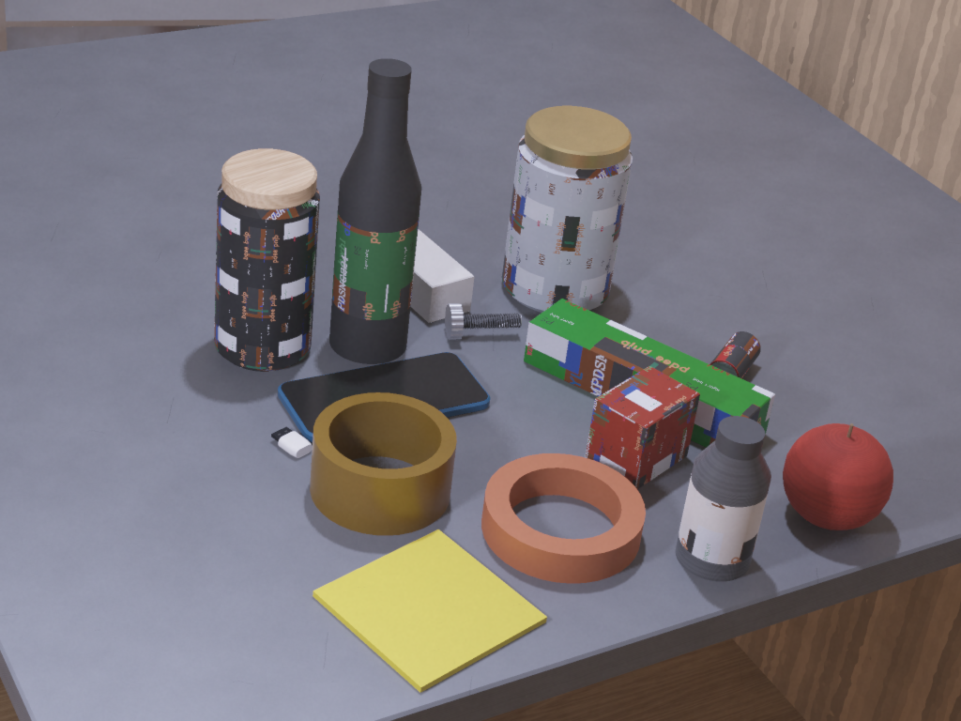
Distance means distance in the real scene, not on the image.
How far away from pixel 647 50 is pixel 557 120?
1.749ft

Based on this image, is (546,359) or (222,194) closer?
(222,194)

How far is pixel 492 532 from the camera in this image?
3.820 feet

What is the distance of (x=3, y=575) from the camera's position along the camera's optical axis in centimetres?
110.1

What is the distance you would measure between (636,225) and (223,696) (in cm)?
67.5

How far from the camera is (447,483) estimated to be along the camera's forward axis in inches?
46.53

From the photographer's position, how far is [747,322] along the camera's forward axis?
1441mm

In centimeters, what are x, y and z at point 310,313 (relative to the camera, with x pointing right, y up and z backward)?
(-12.6, 3.5, -130.7)

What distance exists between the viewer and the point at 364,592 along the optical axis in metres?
1.115

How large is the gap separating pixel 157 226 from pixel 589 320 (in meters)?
0.383

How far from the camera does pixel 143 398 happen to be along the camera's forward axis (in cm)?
127.0

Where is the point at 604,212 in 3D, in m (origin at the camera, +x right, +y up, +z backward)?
(0.097, 0.115, -1.370)

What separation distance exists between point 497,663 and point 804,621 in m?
1.001

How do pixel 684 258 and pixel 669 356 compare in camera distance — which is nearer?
pixel 669 356

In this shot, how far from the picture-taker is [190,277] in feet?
4.629

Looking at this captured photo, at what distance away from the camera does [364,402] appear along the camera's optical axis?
121.1cm

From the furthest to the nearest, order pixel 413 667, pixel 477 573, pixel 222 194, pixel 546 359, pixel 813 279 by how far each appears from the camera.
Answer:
1. pixel 813 279
2. pixel 546 359
3. pixel 222 194
4. pixel 477 573
5. pixel 413 667
